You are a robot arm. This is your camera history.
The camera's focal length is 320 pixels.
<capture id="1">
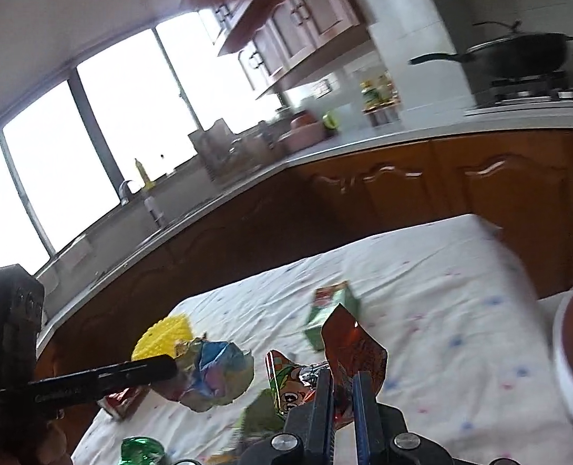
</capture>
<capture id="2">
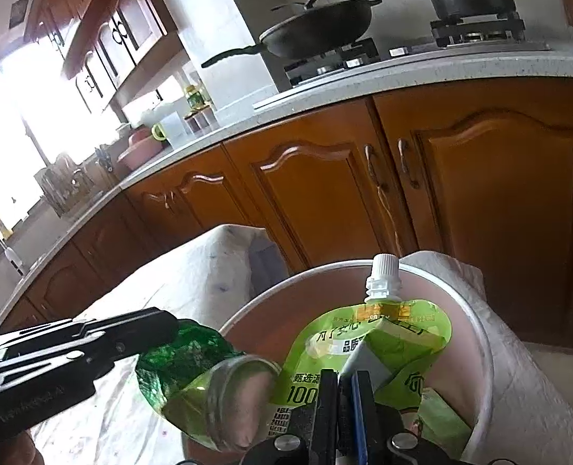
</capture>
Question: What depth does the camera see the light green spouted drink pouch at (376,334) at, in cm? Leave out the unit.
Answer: 12.3

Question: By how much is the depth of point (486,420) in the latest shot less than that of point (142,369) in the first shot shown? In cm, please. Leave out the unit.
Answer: 9.0

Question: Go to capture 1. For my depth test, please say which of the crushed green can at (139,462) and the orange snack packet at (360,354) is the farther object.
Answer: crushed green can

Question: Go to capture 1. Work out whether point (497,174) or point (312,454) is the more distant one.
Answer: point (497,174)

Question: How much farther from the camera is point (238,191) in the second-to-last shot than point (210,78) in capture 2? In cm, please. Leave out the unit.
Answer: 42.4

